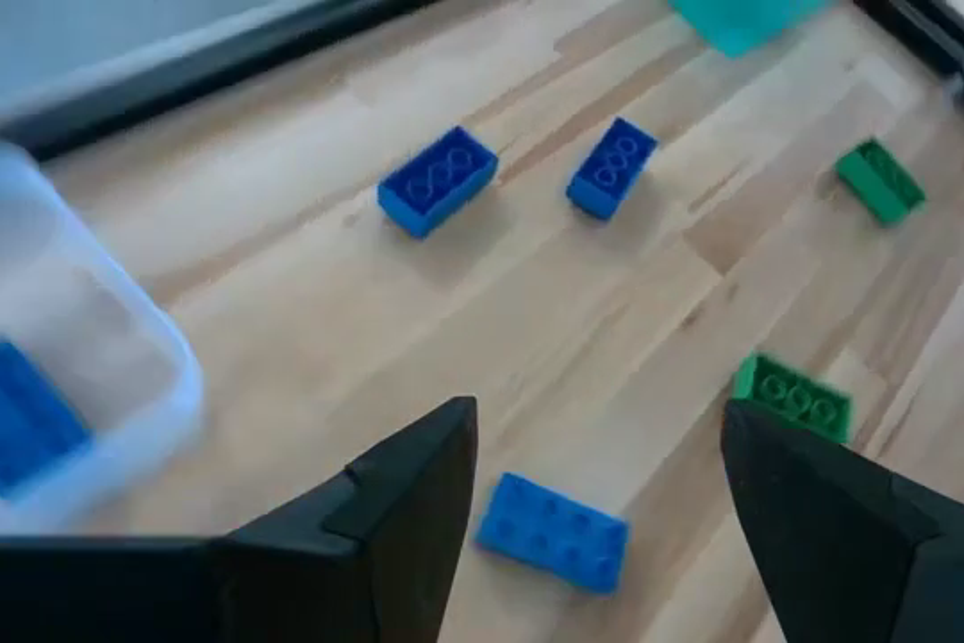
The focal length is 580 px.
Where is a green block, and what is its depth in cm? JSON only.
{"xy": [809, 404], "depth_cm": 32.5}
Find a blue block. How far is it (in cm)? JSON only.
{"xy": [540, 527], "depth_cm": 25.8}
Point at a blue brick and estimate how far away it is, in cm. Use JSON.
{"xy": [602, 181], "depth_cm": 35.0}
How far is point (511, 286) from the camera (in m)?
0.329
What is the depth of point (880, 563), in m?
0.064
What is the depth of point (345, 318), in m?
0.295
